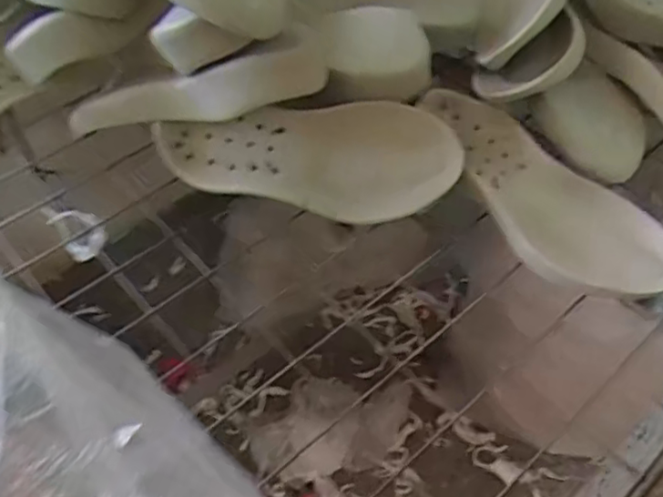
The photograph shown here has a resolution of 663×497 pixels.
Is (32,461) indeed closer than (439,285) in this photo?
Yes

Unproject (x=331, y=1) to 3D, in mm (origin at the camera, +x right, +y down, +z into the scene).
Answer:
(1, -339, 897)

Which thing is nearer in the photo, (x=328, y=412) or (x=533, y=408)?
(x=533, y=408)

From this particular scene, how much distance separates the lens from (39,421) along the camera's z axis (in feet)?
1.64

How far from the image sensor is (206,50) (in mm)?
583

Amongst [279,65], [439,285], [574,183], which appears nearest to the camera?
[279,65]

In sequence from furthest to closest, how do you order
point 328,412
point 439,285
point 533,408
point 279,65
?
point 439,285 > point 328,412 > point 533,408 > point 279,65

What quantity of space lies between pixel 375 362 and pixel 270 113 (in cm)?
88.0

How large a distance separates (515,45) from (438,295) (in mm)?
870

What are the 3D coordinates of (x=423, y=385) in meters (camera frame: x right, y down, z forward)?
(0.188, 0.281, 1.342)

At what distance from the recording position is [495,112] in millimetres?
700

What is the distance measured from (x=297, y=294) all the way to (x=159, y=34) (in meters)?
0.85

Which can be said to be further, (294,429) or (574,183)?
(294,429)

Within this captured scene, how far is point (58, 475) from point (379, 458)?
34.38 inches

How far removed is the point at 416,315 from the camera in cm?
146.8

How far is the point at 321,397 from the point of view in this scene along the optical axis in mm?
1330

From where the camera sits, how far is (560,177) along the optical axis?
2.171ft

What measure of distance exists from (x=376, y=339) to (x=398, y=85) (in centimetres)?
81.3

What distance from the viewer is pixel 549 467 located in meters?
1.27

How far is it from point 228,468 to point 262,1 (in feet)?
1.28

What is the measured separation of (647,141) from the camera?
828 millimetres

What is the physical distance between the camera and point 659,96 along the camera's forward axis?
2.496ft

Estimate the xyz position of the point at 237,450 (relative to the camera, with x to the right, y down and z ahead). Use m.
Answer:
(-0.187, 0.399, 1.293)
